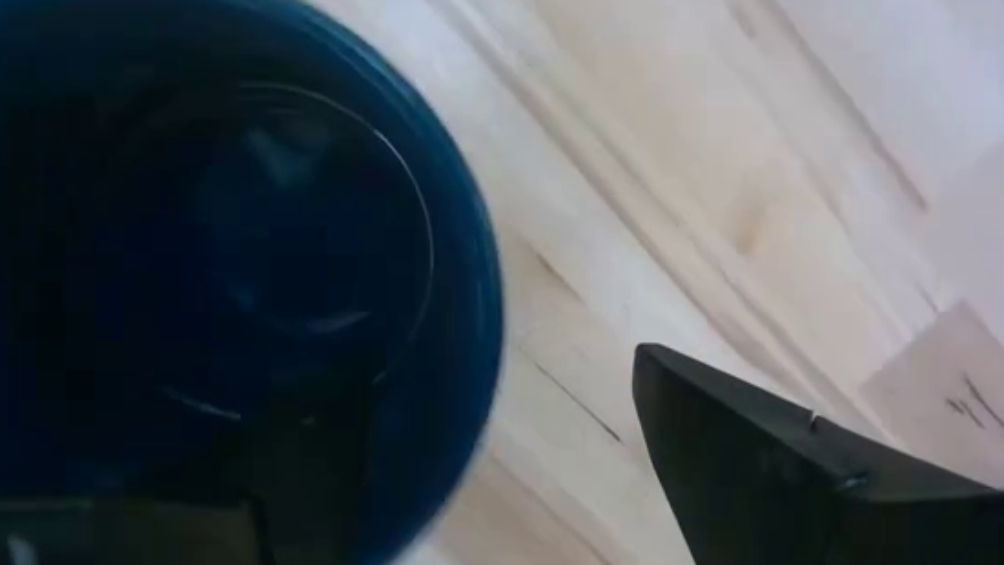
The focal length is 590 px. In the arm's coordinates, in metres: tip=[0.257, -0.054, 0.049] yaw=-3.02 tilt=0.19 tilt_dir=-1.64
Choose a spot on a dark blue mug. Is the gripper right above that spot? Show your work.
Dark blue mug: at (179, 232)
Going straight down, the gripper lands at: (474, 286)
Offset right in the picture: about -0.083 m
Offset up in the picture: about 0.017 m
Picture right, in the arm's axes = (cos(yaw), sin(yaw)) = (cos(-3.02), sin(-3.02)) = (-0.993, -0.121)
Picture up, in the arm's axes = (-sin(yaw), cos(yaw)) = (0.121, -0.993)
Move = offset right * picture right + offset up * picture up = -0.083 * (-0.993, -0.121) + 0.017 * (0.121, -0.993) = (0.084, -0.007) m
New position = tip + move = (0.257, -0.054) + (0.084, -0.007) = (0.341, -0.061) m
Distance to move = sqrt(0.084^2 + (-0.007)^2) = 0.084 m
Lined up (within 0.02 m)? 0.084 >= 0.02, so no
